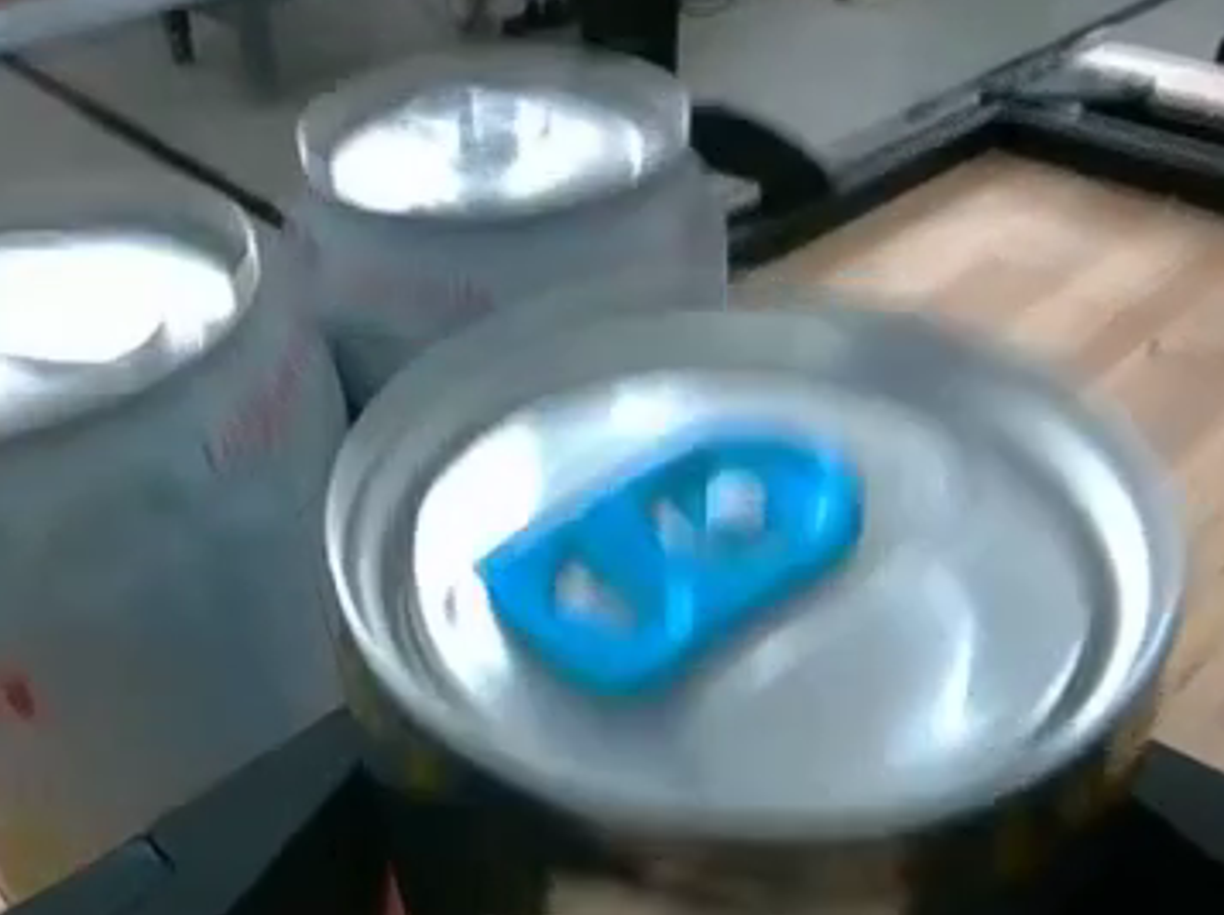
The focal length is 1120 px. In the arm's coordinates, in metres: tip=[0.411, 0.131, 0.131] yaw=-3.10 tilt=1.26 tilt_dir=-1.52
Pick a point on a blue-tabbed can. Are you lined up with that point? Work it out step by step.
Blue-tabbed can: pixel (745, 663)
Going straight down, the gripper lands at: (664, 747)
Error right in the picture ≈ 0.003 m
Error up in the picture ≈ -0.021 m (as if seen from straight overhead; perspective puts the point's pixel above the landing spot)
Picture right, in the arm's axes = (cos(yaw), sin(yaw)) = (cos(-3.10), sin(-3.10)) = (-0.999, -0.042)
Picture up, in the arm's axes = (-sin(yaw), cos(yaw)) = (0.042, -0.999)
Move = error right · picture right + error up · picture up = 0.003 · (-0.999, -0.042) + (-0.021) · (0.042, -0.999) = (-0.004, 0.021) m
Target = tip + move = (0.411, 0.131) + (-0.004, 0.021) = (0.407, 0.152) m
Length of the move = √((-0.004)² + 0.021²) = 0.021 m
Lined up (within 0.02 m)? 0.021 ≥ 0.02, so no
